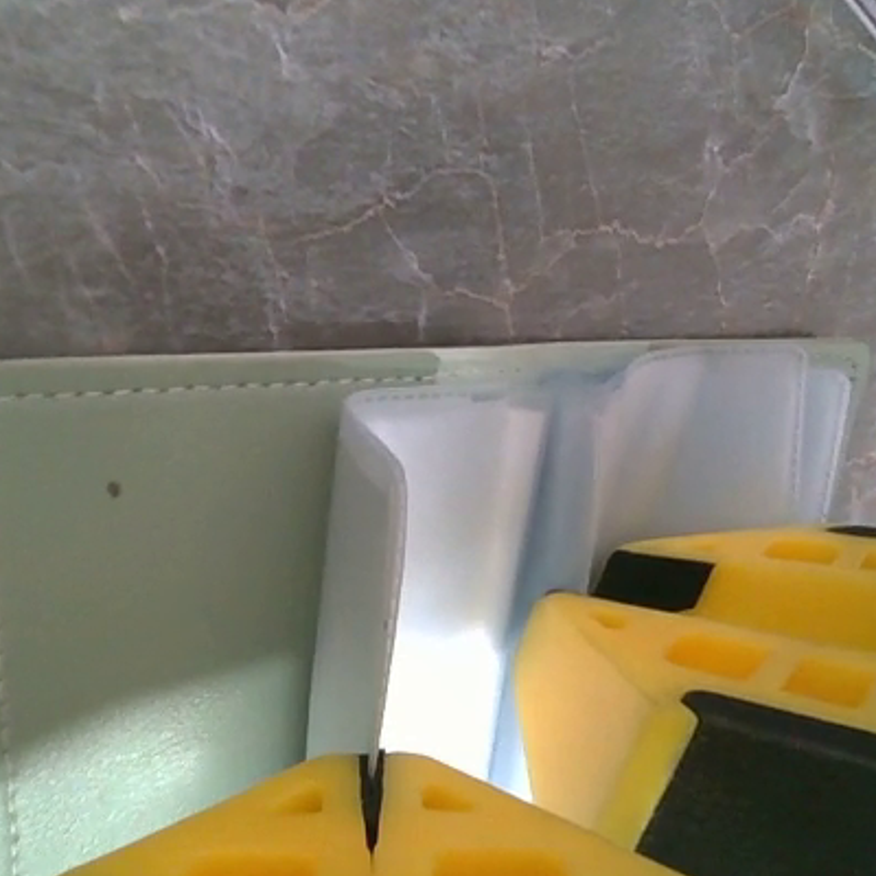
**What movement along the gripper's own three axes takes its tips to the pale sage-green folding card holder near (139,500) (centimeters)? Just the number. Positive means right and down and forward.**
(-2.6, -2.8, +1.7)

